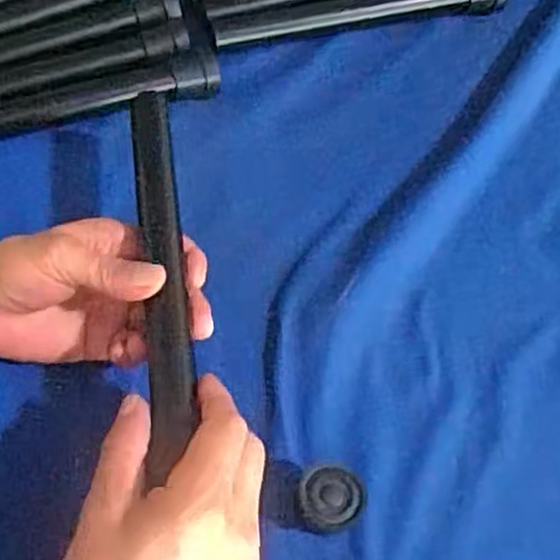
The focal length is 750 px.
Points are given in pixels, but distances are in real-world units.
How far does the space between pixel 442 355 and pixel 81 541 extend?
0.822 ft

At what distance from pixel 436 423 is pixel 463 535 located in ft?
0.210

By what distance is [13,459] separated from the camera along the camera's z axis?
0.432 metres

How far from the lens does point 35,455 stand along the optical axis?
1.422 feet

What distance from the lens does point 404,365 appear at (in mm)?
468

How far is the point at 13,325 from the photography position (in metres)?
0.415

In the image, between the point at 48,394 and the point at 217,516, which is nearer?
the point at 217,516

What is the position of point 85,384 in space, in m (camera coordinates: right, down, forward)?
(-0.116, 0.062, 0.439)

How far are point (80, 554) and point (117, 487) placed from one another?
1.23 inches

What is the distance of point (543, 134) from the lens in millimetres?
566

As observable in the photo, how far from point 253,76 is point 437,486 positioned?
329 mm

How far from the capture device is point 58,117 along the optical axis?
0.523 meters

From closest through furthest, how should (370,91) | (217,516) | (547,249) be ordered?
(217,516) < (547,249) < (370,91)

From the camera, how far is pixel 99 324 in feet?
1.417

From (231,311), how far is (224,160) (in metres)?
0.123

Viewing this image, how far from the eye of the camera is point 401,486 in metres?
0.427

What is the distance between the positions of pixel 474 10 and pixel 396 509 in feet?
1.345

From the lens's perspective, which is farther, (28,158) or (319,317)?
(28,158)

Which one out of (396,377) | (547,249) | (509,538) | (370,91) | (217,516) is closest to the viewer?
(217,516)

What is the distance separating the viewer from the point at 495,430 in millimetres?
448

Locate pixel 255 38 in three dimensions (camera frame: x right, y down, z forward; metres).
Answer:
(-0.020, -0.188, 0.589)

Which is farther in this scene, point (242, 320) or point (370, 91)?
point (370, 91)

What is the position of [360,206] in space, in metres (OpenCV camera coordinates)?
(0.055, -0.050, 0.525)
